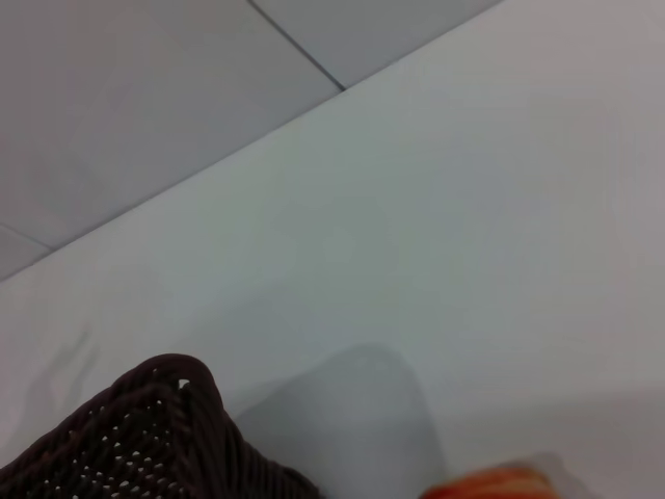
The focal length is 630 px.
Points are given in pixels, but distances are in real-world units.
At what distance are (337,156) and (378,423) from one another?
7.21 inches

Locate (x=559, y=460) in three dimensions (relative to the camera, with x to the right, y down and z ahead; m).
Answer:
(0.076, 0.072, 0.218)

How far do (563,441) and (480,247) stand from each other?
9.5 centimetres

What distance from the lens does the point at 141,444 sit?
0.818 feet

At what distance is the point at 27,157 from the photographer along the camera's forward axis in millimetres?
509

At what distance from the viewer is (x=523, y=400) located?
23.7 cm

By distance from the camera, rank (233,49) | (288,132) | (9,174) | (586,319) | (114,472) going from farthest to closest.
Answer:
(9,174) → (288,132) → (233,49) → (114,472) → (586,319)

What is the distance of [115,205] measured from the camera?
1.855 feet

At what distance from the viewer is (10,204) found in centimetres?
56.9

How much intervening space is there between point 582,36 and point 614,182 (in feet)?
0.300

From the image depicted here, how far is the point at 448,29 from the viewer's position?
0.383m

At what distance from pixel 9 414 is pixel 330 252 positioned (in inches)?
13.96

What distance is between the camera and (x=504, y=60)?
336mm

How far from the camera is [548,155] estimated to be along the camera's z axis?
286 mm

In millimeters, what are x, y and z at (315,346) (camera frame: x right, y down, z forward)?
(-13, 50, 326)

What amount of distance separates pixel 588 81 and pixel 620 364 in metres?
0.138

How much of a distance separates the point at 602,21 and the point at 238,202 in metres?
0.258

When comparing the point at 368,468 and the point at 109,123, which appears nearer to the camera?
the point at 368,468

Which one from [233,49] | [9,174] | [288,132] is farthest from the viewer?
[9,174]

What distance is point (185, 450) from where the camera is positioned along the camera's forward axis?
0.193m

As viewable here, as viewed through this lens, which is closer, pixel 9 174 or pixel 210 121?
pixel 210 121

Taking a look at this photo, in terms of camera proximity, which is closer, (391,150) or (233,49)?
(391,150)

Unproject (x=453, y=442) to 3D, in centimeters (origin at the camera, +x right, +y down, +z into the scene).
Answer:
(4.5, 7.5, 24.8)
